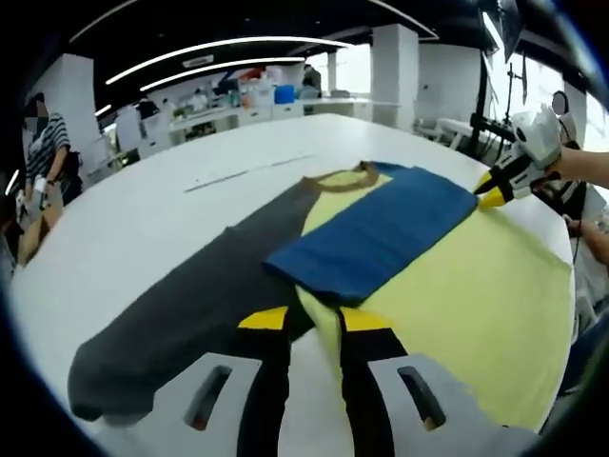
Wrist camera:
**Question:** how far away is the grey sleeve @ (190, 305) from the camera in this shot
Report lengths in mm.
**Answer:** I'd estimate 139 mm.

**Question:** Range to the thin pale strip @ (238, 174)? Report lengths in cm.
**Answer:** 35.5 cm, roughly.

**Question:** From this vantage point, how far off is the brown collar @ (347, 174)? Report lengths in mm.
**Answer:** Depth: 307 mm.

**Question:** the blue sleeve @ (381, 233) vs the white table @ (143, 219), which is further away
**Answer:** the white table

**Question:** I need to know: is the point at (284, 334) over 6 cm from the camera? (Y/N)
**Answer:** Y.

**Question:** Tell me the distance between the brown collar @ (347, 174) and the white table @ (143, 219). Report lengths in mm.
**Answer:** roughly 354 mm

